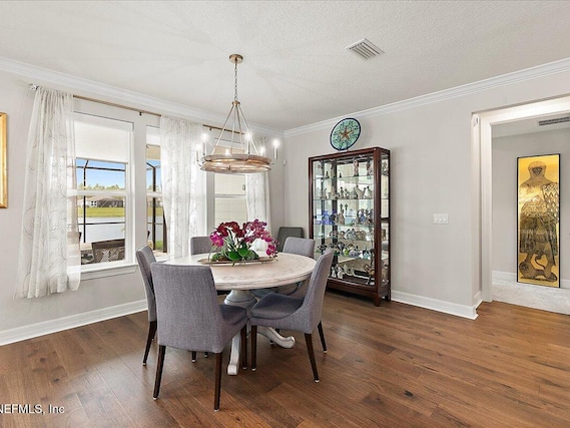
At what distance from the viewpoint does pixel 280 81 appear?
10.8ft

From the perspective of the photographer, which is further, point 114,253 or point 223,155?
point 114,253

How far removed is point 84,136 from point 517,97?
471cm

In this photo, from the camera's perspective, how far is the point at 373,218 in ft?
13.4

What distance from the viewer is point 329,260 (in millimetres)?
2344

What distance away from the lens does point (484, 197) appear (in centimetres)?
405

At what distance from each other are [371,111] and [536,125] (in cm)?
251

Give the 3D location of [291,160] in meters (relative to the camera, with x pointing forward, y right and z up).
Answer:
(5.40, 0.10, 0.96)

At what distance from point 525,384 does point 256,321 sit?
201 cm

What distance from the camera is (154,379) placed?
2.23 metres

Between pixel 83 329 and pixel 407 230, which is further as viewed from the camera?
pixel 407 230

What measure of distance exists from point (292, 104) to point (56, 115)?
2.67 metres

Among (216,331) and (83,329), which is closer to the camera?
(216,331)

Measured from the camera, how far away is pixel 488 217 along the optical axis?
4141 millimetres

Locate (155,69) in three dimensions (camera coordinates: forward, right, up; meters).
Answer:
(2.92, -1.28, 1.43)

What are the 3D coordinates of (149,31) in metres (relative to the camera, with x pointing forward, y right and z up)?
(2.29, -1.05, 1.42)

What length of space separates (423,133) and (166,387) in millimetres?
3885

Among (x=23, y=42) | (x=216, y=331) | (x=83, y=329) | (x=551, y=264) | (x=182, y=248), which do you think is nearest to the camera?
(x=216, y=331)

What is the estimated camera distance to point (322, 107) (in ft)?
13.7

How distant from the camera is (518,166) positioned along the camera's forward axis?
504 centimetres

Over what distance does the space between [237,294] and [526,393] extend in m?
2.22

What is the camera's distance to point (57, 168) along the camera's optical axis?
296 cm

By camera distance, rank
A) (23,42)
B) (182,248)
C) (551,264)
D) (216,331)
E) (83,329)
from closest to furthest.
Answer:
(216,331), (23,42), (83,329), (182,248), (551,264)
